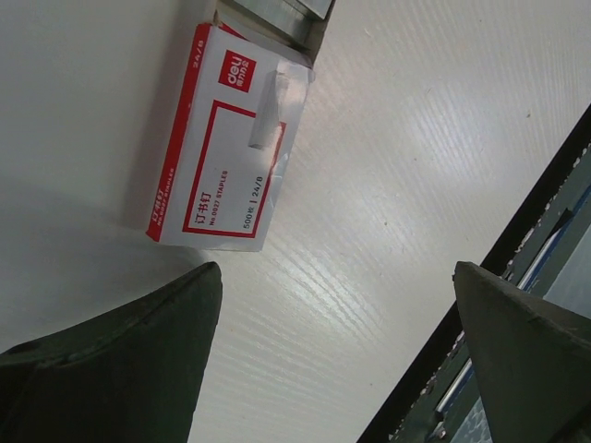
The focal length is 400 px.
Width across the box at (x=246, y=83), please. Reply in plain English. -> The true width of the box at (x=246, y=83) is 3.9 cm.
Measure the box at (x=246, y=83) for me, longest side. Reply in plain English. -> End to end, the box at (x=246, y=83) spans about 6.8 cm.
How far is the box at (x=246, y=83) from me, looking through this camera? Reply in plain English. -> The distance from the camera to the box at (x=246, y=83) is 12.6 cm.
